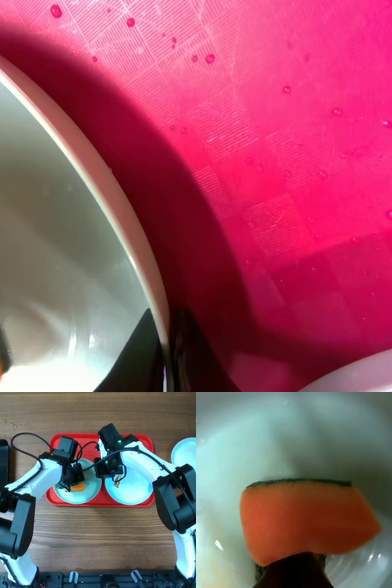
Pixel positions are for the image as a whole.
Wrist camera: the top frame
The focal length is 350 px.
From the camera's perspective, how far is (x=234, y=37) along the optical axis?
70 mm

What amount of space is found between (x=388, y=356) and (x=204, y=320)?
1.67 inches

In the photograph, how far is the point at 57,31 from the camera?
81mm

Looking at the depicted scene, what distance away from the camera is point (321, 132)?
0.234 feet

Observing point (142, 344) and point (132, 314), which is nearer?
point (142, 344)

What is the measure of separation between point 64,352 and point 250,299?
0.228 feet

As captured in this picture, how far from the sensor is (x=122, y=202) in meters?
0.089

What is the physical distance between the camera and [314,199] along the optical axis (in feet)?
0.249

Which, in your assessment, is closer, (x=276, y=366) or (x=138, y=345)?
(x=138, y=345)

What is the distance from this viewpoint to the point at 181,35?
0.073 metres

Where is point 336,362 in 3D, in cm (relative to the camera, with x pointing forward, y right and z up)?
(8.7, 3.4, -4.0)

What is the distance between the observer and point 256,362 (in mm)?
93

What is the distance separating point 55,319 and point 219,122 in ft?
0.278

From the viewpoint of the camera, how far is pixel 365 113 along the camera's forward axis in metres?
0.068

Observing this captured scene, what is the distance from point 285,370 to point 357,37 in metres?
0.077

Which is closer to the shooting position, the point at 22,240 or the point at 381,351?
the point at 381,351

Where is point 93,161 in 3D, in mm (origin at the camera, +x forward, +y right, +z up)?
(87, -26, 9)

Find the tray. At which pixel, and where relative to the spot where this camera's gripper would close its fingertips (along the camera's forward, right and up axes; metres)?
(69, 218), offset (0.003, -0.029, 0.028)
